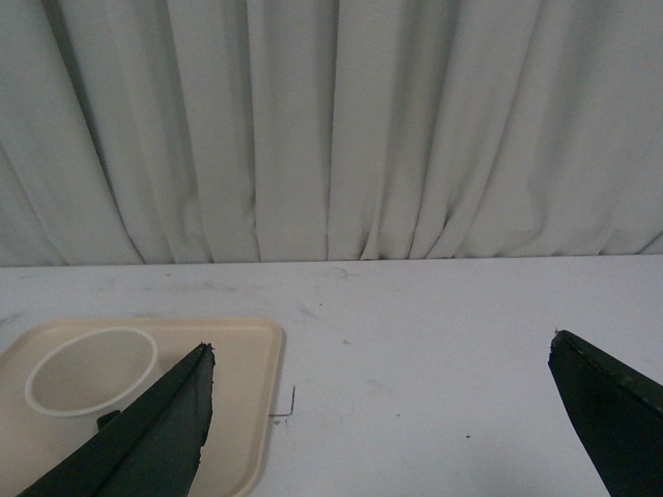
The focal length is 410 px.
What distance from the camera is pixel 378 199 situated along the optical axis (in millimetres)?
552

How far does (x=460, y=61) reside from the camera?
1.481 feet

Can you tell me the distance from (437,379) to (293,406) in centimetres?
15.3

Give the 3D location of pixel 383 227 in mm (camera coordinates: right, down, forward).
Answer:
(74, -38, 592)

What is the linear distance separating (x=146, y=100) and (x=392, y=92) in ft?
0.916

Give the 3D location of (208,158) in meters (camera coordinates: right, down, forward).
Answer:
(-0.149, -0.115, 0.499)

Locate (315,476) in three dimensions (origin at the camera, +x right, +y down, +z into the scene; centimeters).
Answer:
(-1.4, 18.7, 34.2)

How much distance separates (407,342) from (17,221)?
554mm

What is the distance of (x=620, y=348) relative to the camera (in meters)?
0.472

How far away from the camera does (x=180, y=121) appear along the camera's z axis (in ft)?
1.607

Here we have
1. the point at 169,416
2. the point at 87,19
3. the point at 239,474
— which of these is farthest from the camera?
the point at 87,19

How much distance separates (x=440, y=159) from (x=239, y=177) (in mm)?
255

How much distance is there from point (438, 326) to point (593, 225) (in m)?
0.303

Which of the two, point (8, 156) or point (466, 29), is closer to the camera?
point (466, 29)

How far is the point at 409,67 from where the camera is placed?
0.475 m

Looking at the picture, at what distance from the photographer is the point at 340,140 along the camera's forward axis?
50.0cm

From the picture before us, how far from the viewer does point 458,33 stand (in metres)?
0.438

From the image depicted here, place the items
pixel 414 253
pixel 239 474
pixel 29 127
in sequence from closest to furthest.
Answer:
pixel 239 474 < pixel 29 127 < pixel 414 253

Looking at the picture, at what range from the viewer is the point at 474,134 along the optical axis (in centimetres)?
50.5

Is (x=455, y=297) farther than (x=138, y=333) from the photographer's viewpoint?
Yes

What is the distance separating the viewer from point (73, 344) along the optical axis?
356mm

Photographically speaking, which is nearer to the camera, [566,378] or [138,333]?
[566,378]

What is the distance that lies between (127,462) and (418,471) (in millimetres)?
338
